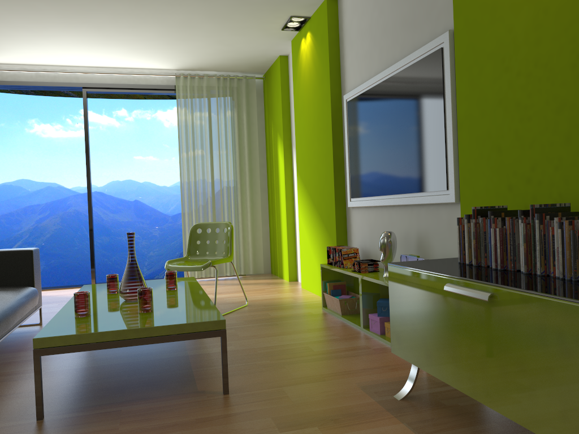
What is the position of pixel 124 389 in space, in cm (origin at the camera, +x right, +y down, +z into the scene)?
(-80, 84, 243)

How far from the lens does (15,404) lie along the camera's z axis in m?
2.30

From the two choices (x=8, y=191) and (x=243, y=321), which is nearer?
(x=243, y=321)

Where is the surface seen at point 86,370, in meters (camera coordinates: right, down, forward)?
(-1.12, 0.85, 2.75)

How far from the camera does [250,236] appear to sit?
649cm

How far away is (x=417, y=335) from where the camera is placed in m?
2.03

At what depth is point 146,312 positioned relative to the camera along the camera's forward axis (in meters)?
2.55

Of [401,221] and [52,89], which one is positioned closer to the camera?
[401,221]

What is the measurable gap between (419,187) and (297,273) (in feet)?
9.77

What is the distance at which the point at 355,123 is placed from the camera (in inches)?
156

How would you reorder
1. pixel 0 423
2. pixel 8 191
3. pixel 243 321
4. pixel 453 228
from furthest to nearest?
1. pixel 8 191
2. pixel 243 321
3. pixel 453 228
4. pixel 0 423

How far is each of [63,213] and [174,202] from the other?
253cm

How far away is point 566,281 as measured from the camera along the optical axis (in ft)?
5.09

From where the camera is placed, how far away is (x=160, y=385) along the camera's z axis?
8.12ft

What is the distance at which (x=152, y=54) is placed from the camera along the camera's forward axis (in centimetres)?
559

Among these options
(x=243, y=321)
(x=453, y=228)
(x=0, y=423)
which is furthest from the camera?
(x=243, y=321)

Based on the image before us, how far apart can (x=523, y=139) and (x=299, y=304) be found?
8.92ft

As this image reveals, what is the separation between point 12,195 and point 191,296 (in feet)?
32.5

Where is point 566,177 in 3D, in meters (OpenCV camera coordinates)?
(1.05, -0.15, 1.91)

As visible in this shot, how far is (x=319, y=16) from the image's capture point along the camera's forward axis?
4.45m

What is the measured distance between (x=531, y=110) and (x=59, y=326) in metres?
2.27

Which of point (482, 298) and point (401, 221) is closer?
point (482, 298)

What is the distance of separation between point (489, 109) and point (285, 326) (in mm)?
2064
